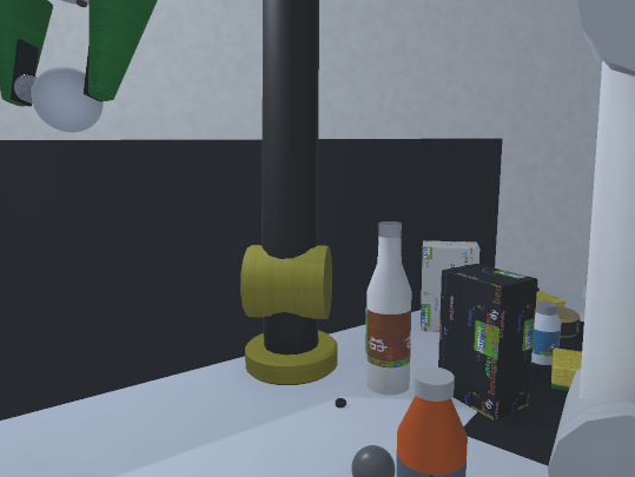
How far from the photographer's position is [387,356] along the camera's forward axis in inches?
25.31

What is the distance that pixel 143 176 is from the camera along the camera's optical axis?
2.499ft

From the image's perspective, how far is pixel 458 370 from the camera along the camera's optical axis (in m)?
0.624

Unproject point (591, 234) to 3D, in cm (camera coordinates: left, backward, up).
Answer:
(-18.9, -32.9, 0.2)

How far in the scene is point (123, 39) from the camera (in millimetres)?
208

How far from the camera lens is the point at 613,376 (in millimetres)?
313

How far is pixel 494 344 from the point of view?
1.865ft

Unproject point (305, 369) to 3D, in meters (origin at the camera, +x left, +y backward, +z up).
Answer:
(0.015, -0.684, -0.185)

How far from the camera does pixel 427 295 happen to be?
862mm

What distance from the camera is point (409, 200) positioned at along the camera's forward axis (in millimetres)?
1060
